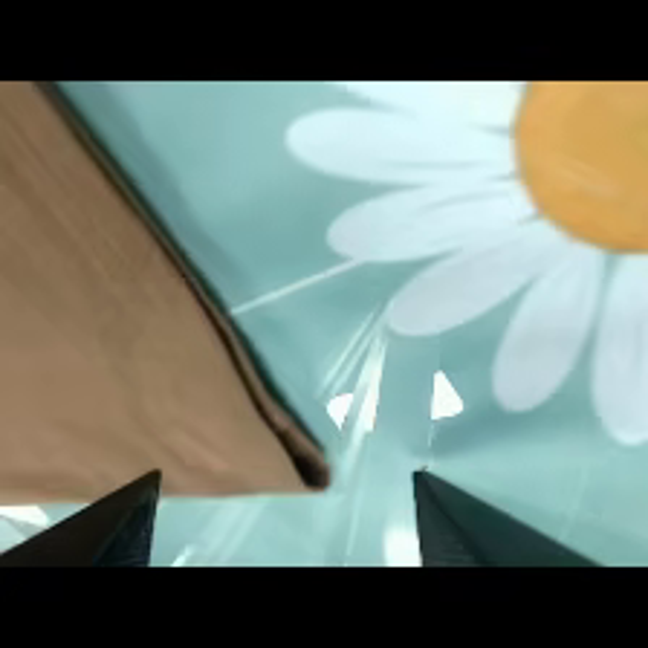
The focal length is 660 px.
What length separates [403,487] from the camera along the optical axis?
22.2 centimetres

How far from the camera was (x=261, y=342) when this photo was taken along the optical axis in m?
0.206

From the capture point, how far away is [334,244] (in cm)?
17.0

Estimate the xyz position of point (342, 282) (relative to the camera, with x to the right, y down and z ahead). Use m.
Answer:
(0.016, -0.021, 0.177)

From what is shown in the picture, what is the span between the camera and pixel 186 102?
162 mm

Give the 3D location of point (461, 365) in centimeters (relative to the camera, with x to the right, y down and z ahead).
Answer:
(4.8, 0.2, 17.8)

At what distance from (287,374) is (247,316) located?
0.93 inches

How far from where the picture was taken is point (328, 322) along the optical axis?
189 mm

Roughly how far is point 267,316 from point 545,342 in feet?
0.255

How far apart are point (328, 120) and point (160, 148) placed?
50 millimetres

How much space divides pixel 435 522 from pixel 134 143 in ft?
0.423

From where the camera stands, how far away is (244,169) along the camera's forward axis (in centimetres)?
16.7

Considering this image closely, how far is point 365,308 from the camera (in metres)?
0.179

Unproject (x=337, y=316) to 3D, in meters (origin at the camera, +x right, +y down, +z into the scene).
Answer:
(0.016, -0.012, 0.186)

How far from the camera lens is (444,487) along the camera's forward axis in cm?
17.9

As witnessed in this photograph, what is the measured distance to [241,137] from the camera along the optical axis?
16.2cm

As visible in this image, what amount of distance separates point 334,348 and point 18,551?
0.328ft
